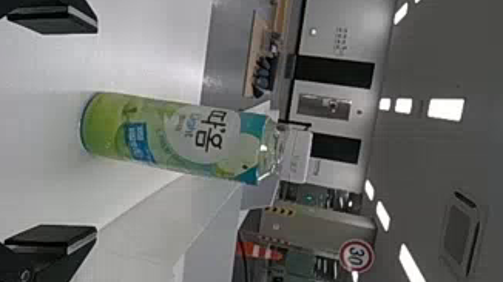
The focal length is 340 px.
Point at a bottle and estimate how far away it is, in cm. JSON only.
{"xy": [207, 142], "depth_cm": 24.5}
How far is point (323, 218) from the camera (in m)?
8.076
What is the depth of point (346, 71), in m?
10.802
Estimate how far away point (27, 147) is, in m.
0.238
